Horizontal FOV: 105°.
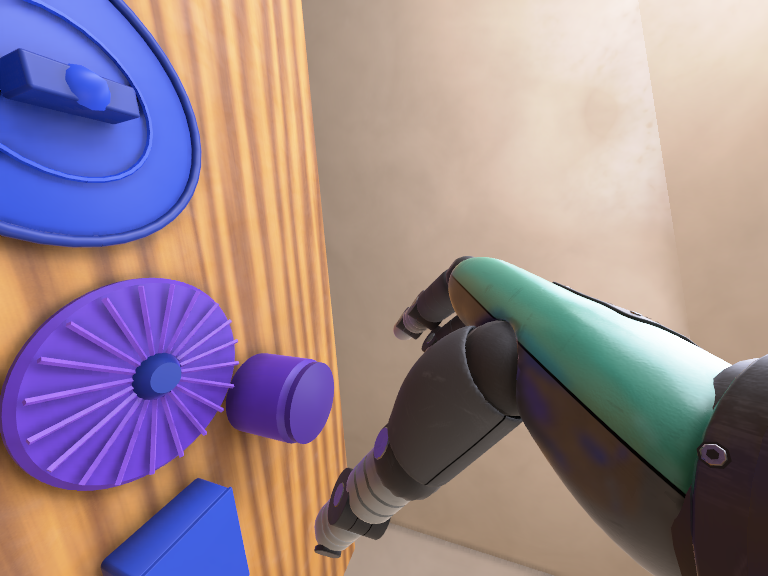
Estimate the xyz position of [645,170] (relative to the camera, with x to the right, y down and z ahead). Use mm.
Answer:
(877, -394, 984)

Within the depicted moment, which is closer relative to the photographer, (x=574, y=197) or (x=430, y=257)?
(x=574, y=197)

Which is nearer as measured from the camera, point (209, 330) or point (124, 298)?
point (124, 298)

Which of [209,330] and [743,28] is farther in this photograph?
[743,28]

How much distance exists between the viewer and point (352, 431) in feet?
5.52

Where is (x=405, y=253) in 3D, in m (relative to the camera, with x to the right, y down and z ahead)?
(0.098, -0.157, 1.337)

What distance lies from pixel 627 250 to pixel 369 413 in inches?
54.26

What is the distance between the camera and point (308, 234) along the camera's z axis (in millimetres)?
673

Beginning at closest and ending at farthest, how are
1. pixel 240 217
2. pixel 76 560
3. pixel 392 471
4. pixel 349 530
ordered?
1. pixel 392 471
2. pixel 349 530
3. pixel 76 560
4. pixel 240 217

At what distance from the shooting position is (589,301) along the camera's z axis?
0.288ft

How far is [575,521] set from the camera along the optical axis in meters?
1.34

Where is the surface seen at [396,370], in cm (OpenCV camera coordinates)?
(6.4, 41.9, 149.1)

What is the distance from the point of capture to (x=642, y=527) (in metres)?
0.06

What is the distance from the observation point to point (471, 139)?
3.747 ft

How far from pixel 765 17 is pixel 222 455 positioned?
67.55 inches

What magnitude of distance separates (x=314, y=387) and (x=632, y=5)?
142.7cm

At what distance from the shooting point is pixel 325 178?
1.39 m

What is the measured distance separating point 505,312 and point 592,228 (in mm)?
1233

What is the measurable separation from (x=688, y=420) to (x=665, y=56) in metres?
1.40

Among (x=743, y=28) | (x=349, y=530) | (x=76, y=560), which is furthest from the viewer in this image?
(x=743, y=28)

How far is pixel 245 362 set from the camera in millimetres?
506

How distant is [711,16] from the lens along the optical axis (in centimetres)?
85.6

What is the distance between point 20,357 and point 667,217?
4.933ft
